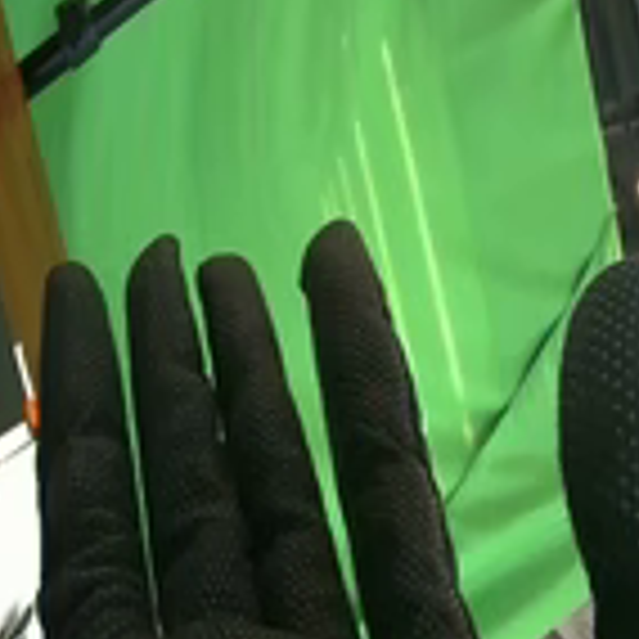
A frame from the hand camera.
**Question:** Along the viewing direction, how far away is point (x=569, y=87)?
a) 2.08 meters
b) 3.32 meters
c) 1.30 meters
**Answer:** c

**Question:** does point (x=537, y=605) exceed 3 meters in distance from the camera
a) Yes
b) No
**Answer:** b

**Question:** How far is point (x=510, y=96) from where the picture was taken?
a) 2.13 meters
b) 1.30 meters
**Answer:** b

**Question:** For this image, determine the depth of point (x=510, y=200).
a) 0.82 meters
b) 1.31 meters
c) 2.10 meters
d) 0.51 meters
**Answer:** b

